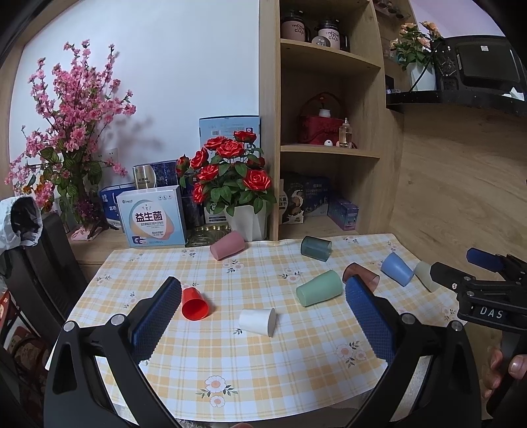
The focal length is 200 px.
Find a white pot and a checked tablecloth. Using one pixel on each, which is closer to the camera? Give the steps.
White pot: pixel (247, 221), depth ≈ 70.1 cm
Checked tablecloth: pixel (263, 356), depth ≈ 34.2 cm
Depths: 34.2 < 70.1
Answer: checked tablecloth
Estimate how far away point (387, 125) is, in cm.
62.1
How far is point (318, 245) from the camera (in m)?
0.637
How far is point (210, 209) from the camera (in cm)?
67.0
